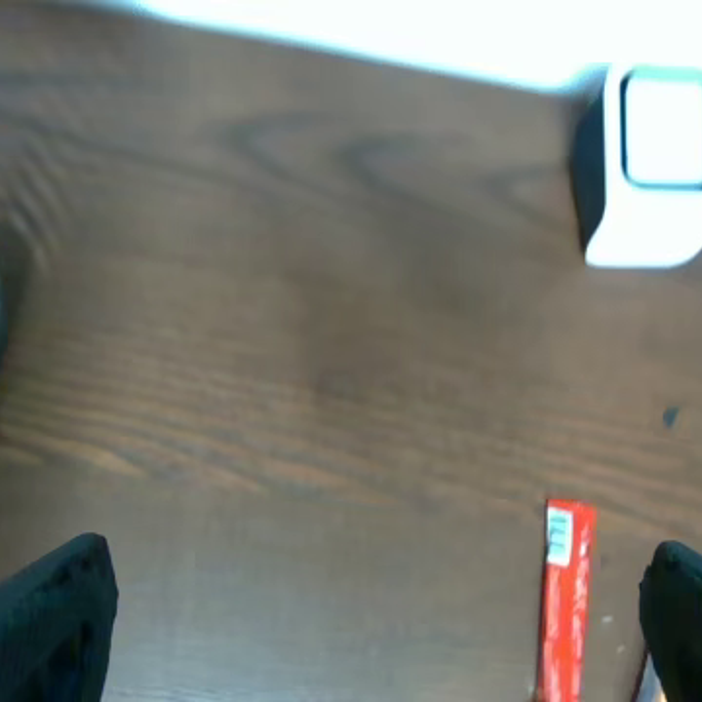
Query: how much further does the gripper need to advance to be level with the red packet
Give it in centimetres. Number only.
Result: 24.5
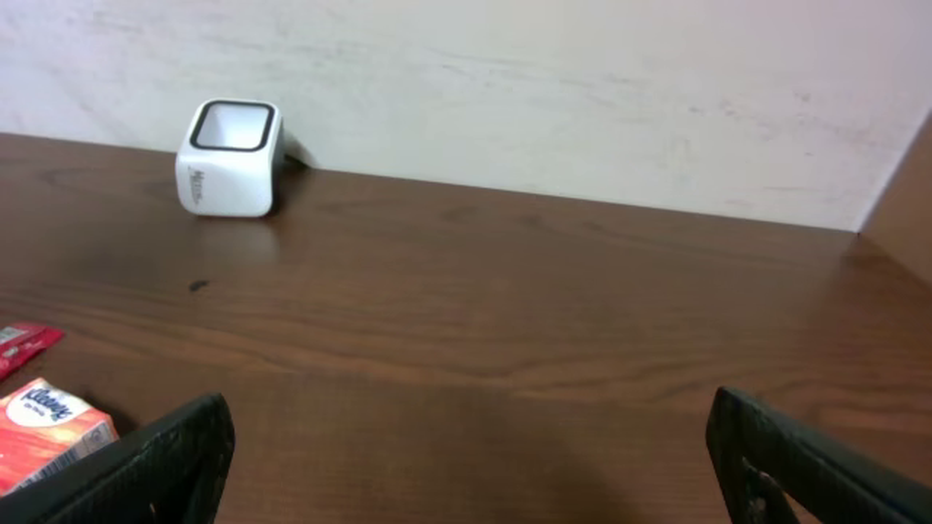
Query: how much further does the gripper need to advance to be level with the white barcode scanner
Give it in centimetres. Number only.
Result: 38.0
